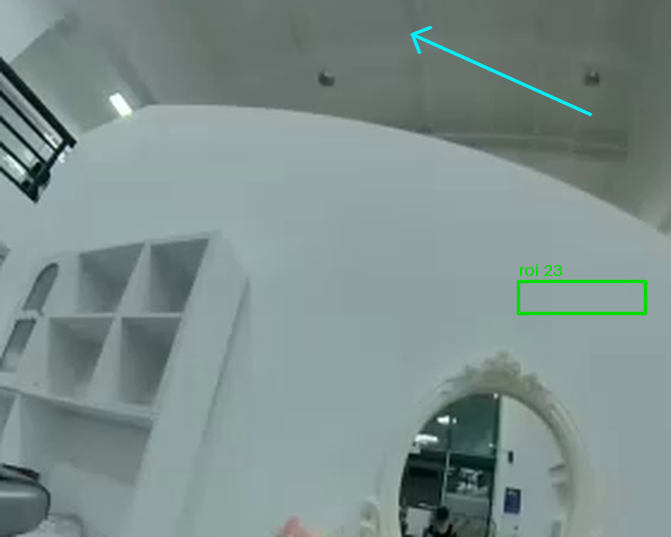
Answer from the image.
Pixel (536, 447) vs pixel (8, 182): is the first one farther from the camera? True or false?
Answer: False
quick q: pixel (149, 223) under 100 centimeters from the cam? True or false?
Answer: False
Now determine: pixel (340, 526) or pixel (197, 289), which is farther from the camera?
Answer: Pixel (197, 289)
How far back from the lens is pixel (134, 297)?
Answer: Approx. 111.3 centimeters
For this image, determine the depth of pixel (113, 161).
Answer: Approx. 235.1 centimeters
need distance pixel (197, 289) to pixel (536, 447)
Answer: Approx. 110.2 centimeters
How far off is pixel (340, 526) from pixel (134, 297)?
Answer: Approx. 98.4 centimeters
